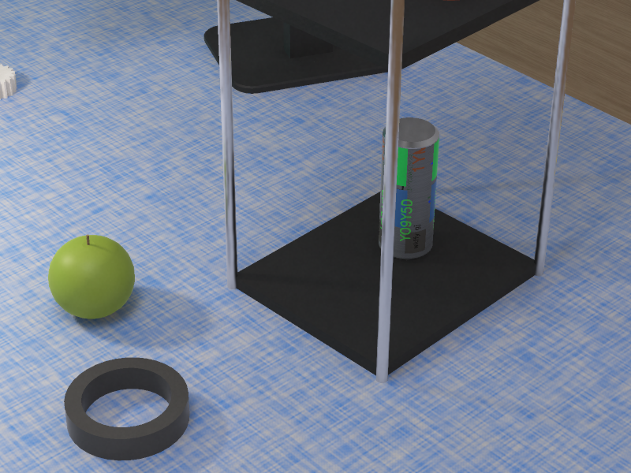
Input: Which sits further from the lens, the point at (x=444, y=42) or the point at (x=233, y=252)? Answer in a sentence.
Output: Of the two, the point at (x=233, y=252) and the point at (x=444, y=42), the farther is the point at (x=233, y=252).
Input: Which is further off, the can at (x=413, y=188) or the point at (x=464, y=92)? Answer in a sentence.
Output: Checking the can at (x=413, y=188) against the point at (x=464, y=92), the farther from the camera turns out to be the point at (x=464, y=92).
Input: Which is nearest the camera out of the point at (x=418, y=202) and the point at (x=335, y=49)? Answer in a sentence.
Output: Comparing the point at (x=418, y=202) and the point at (x=335, y=49), the smaller distance from the camera belongs to the point at (x=418, y=202).
